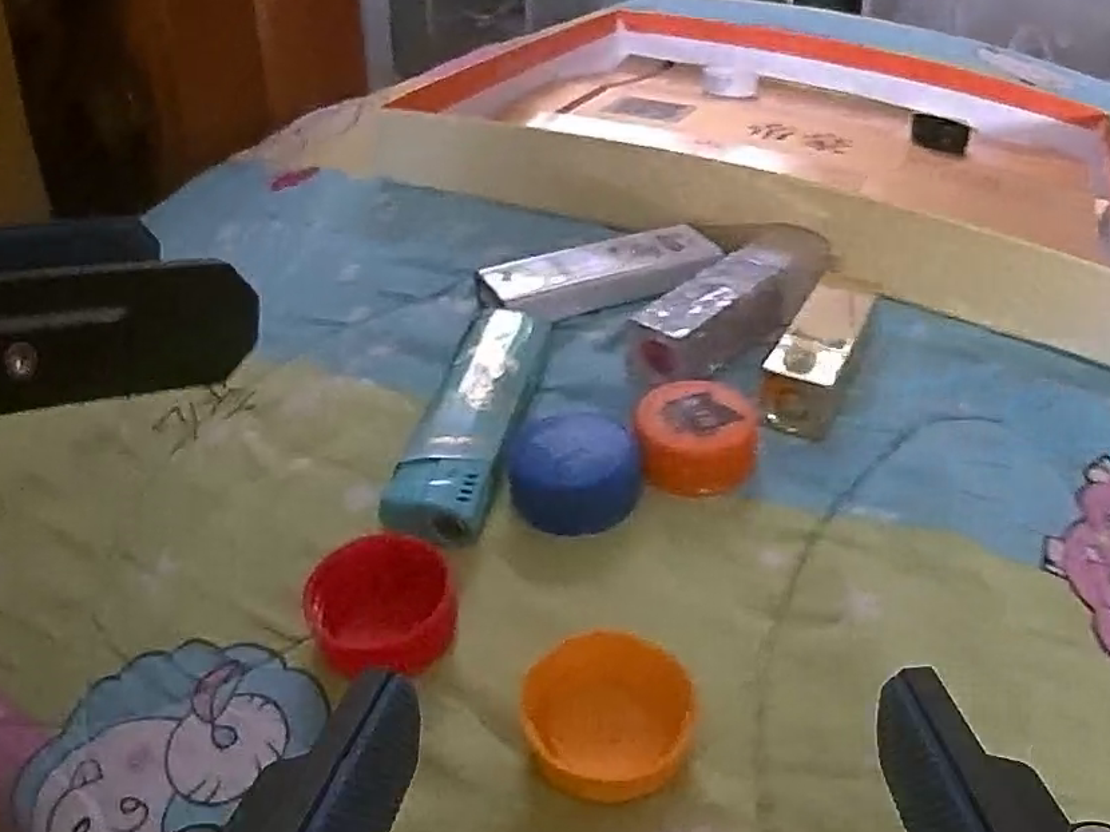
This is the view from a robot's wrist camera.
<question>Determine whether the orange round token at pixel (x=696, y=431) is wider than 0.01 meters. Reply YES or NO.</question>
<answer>YES</answer>
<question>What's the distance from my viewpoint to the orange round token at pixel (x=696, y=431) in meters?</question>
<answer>roughly 0.189 meters</answer>
